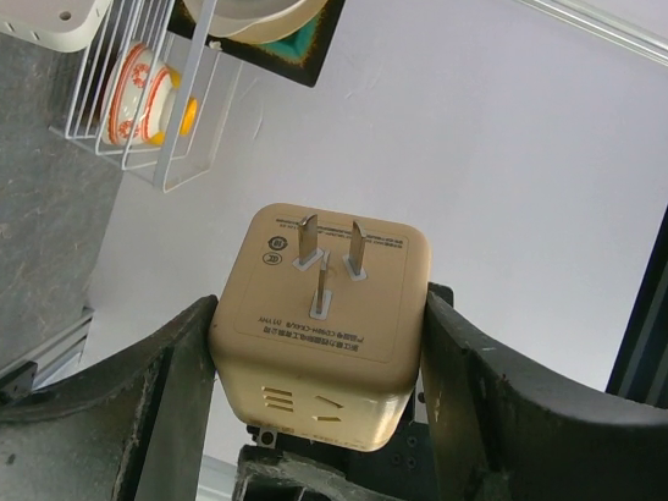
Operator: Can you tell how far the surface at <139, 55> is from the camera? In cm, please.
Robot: Looks like 47 cm.
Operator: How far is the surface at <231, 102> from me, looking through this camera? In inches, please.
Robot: Looks like 30 in.
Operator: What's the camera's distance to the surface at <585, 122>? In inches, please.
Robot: Close to 33 in.
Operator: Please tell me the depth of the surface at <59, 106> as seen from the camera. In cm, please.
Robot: I'd say 43 cm.
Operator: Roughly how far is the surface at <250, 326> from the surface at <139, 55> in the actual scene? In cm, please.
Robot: About 45 cm.
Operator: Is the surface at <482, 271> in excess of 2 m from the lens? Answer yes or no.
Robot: no
